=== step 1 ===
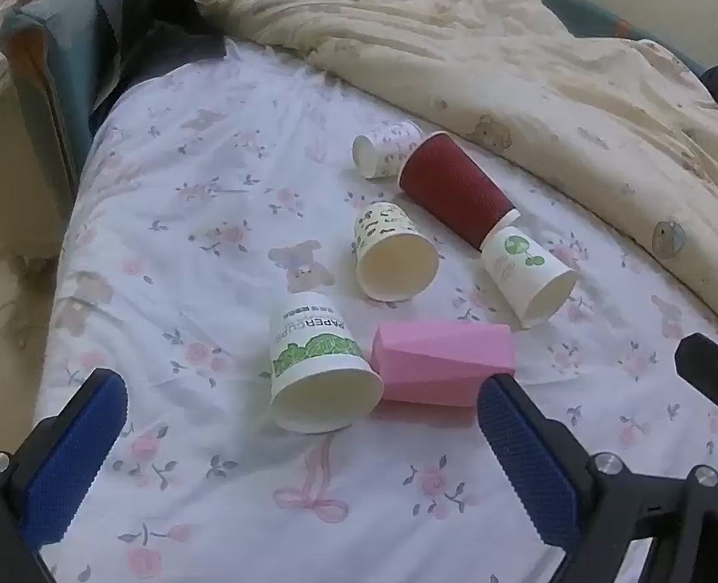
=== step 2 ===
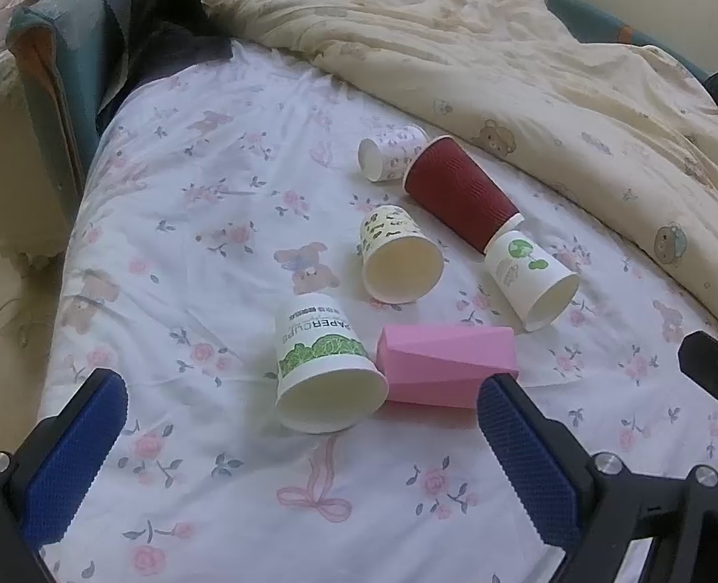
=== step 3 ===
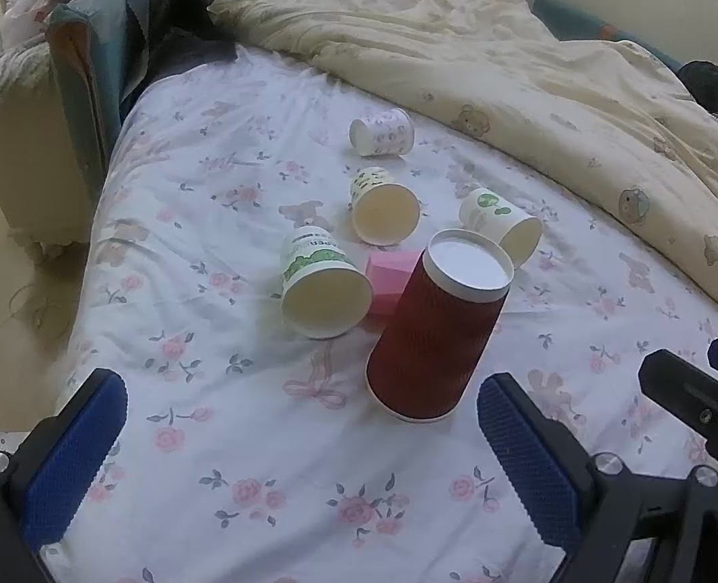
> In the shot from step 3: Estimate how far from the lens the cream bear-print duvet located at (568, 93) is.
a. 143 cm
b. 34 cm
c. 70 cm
c
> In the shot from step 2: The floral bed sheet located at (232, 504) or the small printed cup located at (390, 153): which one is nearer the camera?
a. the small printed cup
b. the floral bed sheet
b
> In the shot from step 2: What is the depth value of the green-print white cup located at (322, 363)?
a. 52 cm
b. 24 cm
b
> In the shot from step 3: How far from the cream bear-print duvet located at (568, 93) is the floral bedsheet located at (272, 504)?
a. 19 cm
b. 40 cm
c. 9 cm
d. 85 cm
d
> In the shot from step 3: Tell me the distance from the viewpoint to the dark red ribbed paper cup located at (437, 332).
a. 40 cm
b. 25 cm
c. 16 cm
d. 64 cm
b
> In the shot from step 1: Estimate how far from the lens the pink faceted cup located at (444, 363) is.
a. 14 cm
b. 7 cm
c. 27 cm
c
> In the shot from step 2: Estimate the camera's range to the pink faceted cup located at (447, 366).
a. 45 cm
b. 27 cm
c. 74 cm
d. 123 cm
b
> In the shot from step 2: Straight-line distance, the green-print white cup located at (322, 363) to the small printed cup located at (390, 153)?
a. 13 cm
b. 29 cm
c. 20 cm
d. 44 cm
b
